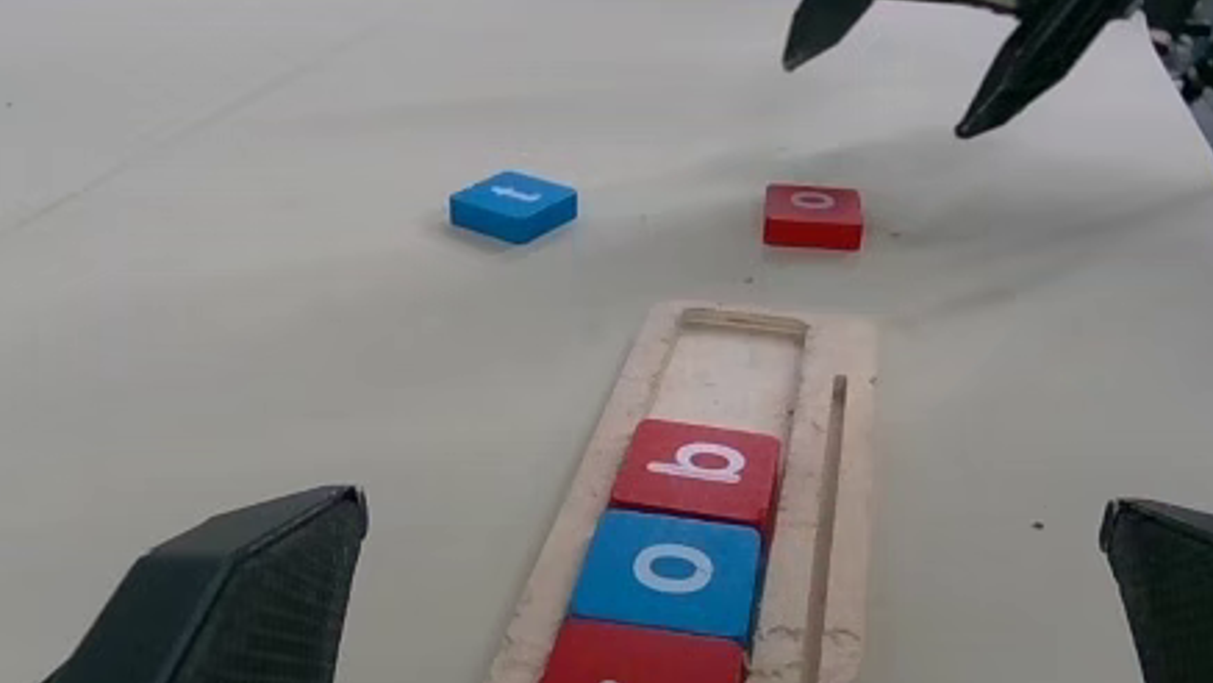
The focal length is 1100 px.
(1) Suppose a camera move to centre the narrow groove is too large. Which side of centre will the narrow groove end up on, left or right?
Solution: Left.
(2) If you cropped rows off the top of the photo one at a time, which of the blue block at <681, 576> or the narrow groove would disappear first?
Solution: The narrow groove.
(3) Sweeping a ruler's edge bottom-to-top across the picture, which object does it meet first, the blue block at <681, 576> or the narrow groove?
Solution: The blue block.
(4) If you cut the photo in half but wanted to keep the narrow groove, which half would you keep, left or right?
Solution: Right.
